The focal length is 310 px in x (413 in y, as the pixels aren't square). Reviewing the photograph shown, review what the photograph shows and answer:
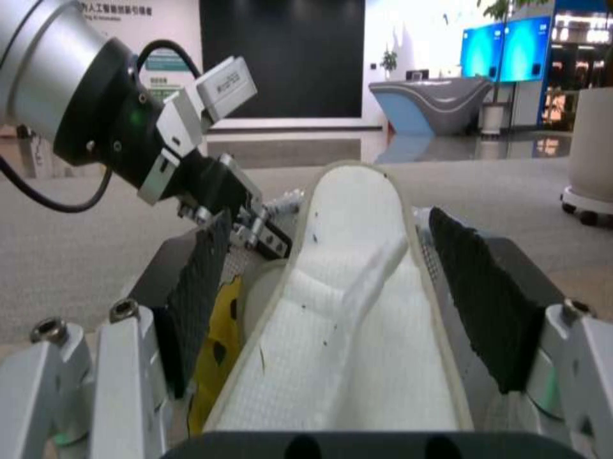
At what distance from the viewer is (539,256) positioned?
4.139 ft

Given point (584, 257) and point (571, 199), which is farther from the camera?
point (571, 199)

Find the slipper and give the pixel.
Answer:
[357,331]

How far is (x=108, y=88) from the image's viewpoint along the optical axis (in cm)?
18.6

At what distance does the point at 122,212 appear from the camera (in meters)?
1.691

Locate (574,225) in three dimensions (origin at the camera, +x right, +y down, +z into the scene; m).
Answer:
(1.419, -0.010, 1.621)

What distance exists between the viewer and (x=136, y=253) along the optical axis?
4.111 ft

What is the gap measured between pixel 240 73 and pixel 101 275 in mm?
1126

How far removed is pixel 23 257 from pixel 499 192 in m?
2.776

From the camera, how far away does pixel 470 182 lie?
259.9cm

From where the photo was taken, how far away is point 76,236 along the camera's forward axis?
4.633ft

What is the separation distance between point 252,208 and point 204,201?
0.113 feet

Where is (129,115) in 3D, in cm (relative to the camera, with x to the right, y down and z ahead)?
(-10.9, -5.3, 19.1)

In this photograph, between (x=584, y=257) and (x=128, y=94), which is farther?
(x=584, y=257)

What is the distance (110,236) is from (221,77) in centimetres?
145.3

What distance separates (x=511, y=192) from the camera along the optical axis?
7.499 feet

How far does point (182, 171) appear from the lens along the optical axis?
198mm

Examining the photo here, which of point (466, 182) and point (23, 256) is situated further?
point (466, 182)
